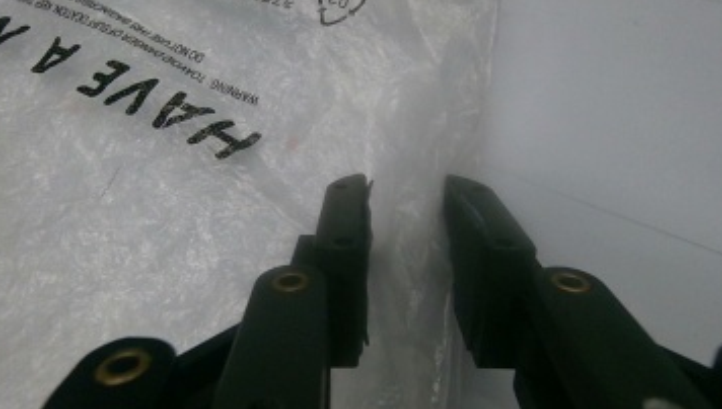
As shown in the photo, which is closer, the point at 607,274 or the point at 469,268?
the point at 469,268

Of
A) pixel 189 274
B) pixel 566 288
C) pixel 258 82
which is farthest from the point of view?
pixel 258 82

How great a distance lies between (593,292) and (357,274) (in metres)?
0.036

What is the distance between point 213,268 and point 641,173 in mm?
110

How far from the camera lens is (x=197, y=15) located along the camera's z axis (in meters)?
0.133

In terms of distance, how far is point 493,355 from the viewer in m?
0.072

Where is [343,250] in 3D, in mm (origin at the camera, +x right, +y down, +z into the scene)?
(-3, 8, 73)

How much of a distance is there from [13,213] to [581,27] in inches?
6.59

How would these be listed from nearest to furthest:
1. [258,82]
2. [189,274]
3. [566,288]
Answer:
[566,288], [189,274], [258,82]

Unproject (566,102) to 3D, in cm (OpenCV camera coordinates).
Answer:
(6.0, -3.0, 12.7)

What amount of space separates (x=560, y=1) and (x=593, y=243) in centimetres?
9.2

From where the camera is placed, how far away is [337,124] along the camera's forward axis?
0.361 feet

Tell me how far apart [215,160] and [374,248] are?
0.141ft

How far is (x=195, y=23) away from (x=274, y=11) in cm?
2.4

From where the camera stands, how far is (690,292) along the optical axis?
10.0 cm

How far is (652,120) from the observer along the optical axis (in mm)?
124

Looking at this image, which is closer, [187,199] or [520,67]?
[187,199]

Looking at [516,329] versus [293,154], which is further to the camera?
[293,154]

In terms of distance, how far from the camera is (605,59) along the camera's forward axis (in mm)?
136

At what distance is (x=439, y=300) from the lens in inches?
3.39

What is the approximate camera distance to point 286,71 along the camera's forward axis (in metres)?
0.121

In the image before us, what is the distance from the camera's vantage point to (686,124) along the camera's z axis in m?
0.123

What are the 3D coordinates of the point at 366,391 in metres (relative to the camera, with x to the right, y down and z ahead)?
(0.001, 0.034, 0.081)
